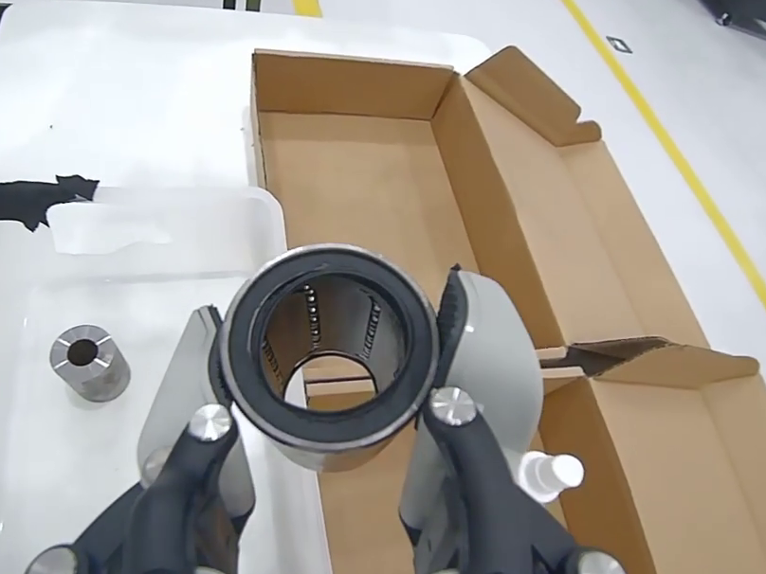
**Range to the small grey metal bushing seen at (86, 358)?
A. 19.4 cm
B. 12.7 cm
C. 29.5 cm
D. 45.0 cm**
C.

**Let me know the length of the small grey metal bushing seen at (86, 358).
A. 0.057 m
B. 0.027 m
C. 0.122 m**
A.

